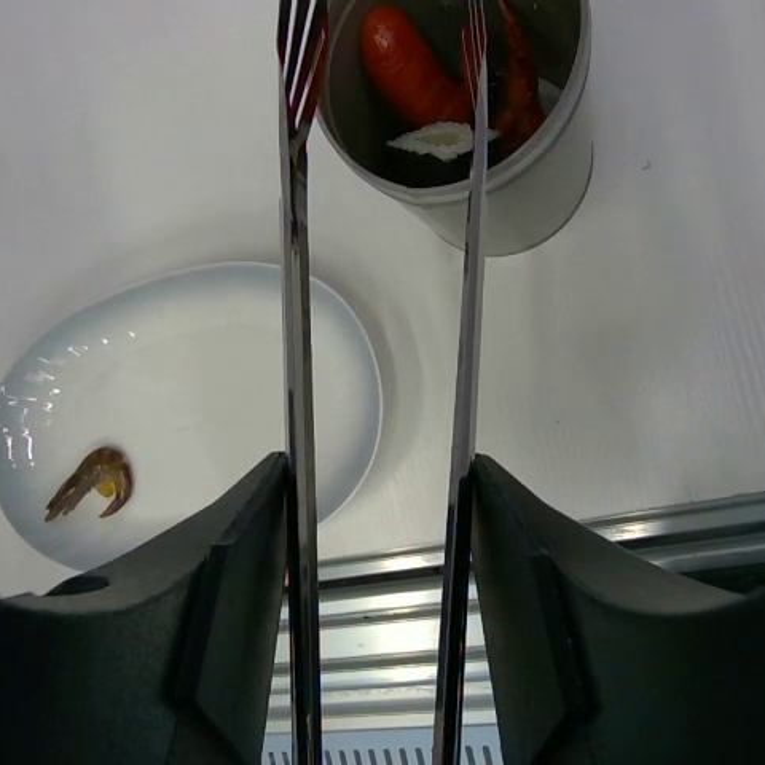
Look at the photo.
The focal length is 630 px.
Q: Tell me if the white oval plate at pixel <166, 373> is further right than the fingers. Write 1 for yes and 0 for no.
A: 0
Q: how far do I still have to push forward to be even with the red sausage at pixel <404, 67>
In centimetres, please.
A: Approximately 19.4 centimetres.
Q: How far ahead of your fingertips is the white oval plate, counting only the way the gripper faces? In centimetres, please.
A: Approximately 20.9 centimetres.
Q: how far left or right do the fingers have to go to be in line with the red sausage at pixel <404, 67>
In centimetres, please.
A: 1.0 centimetres to the right.
